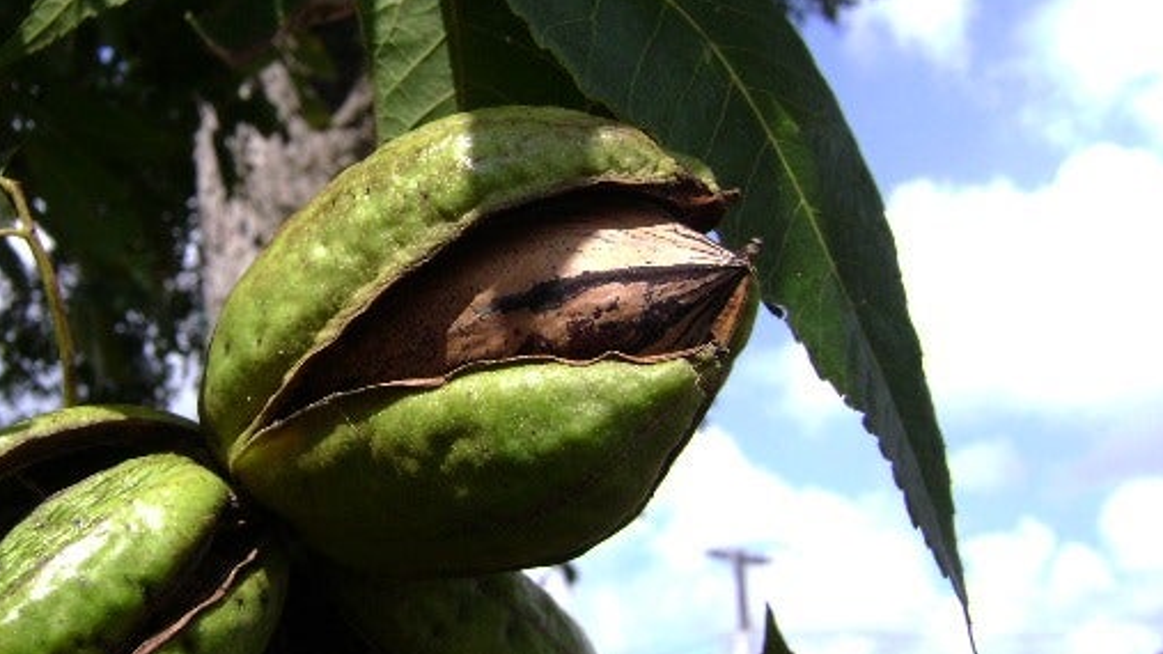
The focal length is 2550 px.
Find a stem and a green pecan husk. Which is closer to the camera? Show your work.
Stem: at (47, 287), depth ≈ 24.8 cm
Green pecan husk: at (485, 366), depth ≈ 21.9 cm
Compare the depths: 21.9 < 24.8
Closer: green pecan husk
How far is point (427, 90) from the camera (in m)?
0.257
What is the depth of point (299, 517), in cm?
22.5
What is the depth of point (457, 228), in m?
0.223
